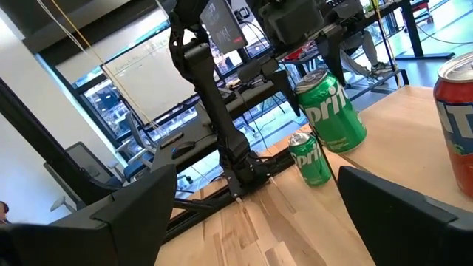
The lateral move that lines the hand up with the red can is 5.7 inches right.
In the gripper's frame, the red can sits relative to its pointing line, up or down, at 1.1 inches up.
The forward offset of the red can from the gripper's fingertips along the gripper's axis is 3.1 inches.
